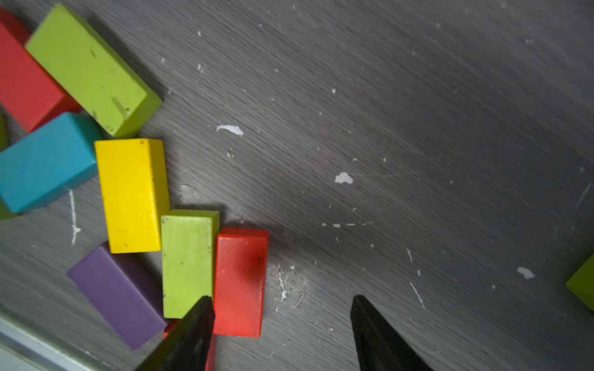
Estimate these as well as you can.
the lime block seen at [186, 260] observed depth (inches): 4.7
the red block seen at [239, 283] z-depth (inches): 4.8
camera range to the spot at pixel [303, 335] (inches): 5.5
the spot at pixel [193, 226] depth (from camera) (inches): 4.6
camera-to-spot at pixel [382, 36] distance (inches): 4.6
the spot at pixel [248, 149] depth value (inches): 4.9
